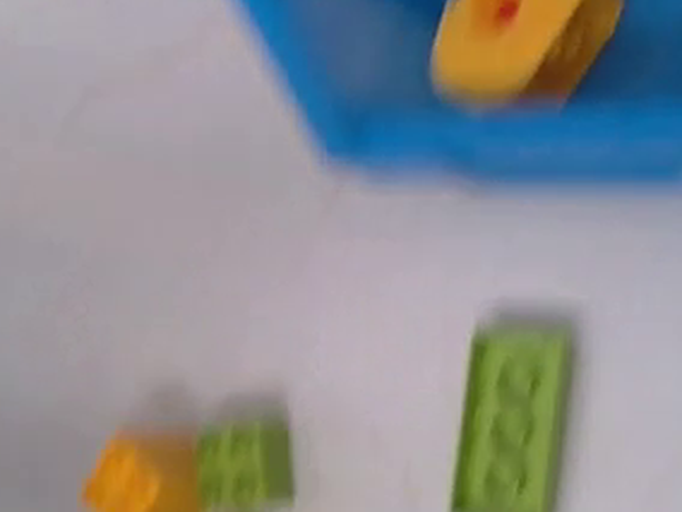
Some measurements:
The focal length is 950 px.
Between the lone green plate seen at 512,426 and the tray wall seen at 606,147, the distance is 0.10 m.
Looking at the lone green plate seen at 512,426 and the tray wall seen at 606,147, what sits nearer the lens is the tray wall.
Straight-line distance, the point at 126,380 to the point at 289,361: 0.09 m.
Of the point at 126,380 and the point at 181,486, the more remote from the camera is the point at 126,380.
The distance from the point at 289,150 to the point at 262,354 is 0.08 m.
